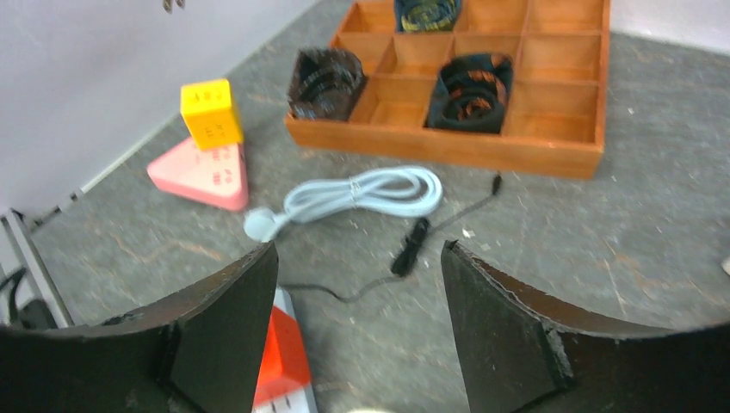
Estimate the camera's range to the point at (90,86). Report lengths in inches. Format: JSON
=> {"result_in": 22.5}
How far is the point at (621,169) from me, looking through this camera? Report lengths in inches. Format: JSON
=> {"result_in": 14.6}
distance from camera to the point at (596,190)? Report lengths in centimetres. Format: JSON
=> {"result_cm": 36.5}
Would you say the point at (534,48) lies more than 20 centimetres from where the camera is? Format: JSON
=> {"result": true}
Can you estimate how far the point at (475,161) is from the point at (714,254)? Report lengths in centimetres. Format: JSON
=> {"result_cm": 21.5}
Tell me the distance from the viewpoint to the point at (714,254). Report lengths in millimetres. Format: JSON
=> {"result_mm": 310}
